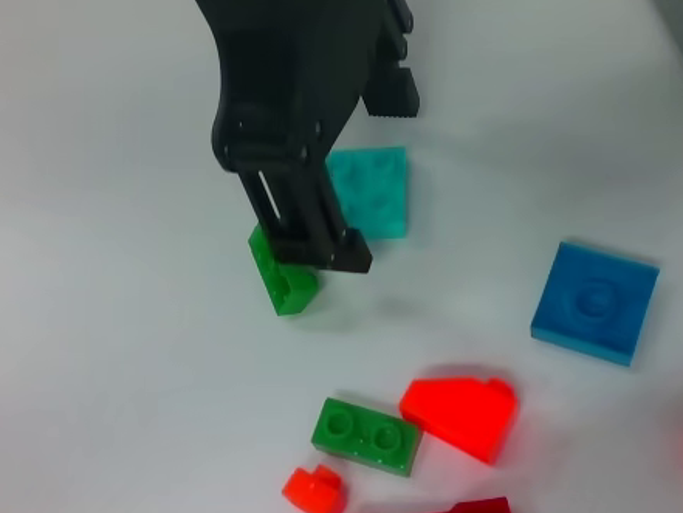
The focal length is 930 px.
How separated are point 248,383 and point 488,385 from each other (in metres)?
0.082

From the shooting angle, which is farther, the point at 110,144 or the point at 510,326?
the point at 110,144

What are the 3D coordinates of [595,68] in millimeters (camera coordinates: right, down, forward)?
(93, -69, 342)

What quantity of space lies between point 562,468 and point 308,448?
3.16 inches

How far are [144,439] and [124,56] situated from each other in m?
0.162

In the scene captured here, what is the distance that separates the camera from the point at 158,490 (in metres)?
0.308

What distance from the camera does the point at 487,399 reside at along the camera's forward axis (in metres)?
0.286

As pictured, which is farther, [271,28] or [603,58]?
[603,58]

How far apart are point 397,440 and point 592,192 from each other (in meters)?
0.110

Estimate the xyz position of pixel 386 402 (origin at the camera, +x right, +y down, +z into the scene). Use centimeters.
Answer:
(1.5, 4.8, 30.5)

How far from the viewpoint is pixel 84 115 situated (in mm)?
381

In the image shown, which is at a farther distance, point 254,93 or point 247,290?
point 247,290

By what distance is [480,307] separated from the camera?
1.025ft

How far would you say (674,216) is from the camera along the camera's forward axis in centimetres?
31.2

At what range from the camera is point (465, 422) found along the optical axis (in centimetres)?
28.4

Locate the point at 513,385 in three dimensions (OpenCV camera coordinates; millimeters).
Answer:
(55, 41, 299)

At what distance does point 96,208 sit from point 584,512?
20.7cm

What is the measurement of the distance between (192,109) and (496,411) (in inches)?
6.79

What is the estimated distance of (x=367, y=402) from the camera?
30.7 cm

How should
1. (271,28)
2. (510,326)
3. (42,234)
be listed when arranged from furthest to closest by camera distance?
(42,234) > (510,326) > (271,28)

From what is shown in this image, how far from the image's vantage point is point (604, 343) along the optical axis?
0.944ft

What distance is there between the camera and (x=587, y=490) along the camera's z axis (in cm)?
28.2

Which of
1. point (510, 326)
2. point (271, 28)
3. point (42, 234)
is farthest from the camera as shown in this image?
point (42, 234)
